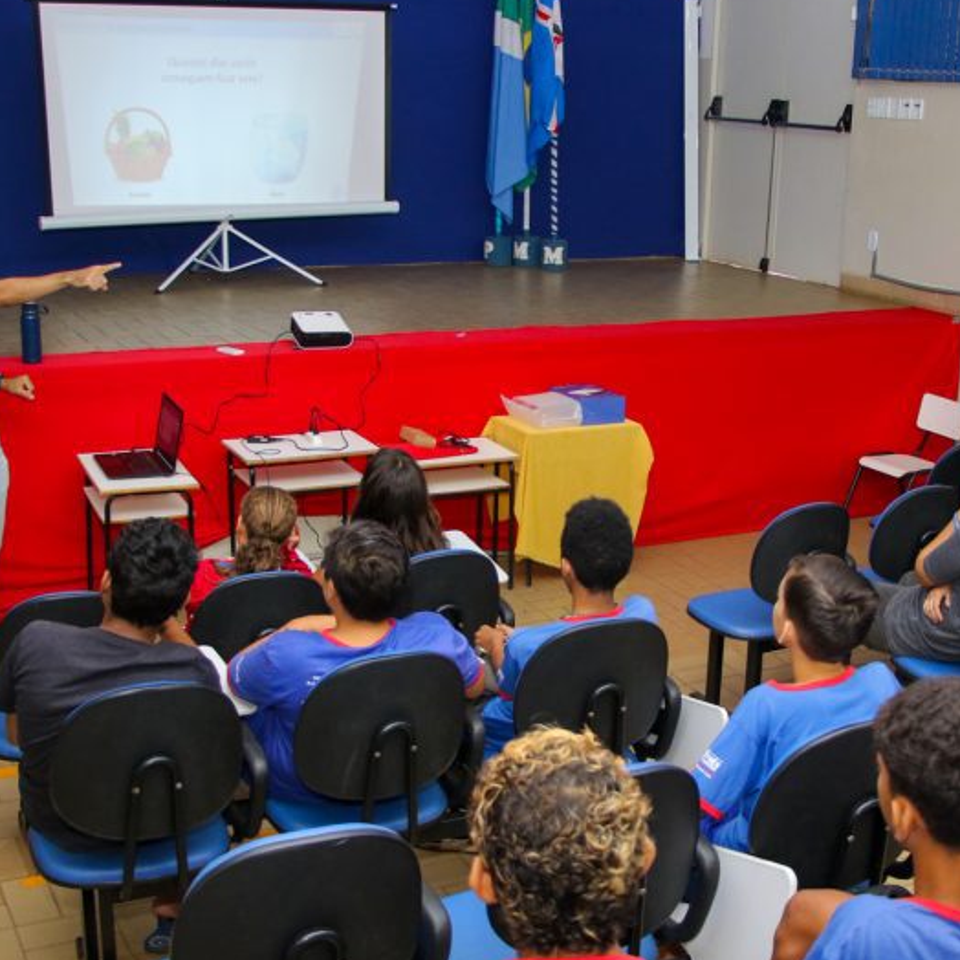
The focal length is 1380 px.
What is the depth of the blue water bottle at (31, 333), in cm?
557.8
